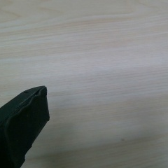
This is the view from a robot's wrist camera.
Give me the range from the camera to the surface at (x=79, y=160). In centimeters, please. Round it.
Approx. 10 cm
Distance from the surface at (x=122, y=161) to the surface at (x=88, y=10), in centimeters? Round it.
Approx. 14 cm
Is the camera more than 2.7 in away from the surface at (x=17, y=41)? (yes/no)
Yes
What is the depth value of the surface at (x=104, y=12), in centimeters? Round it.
Approx. 16 cm
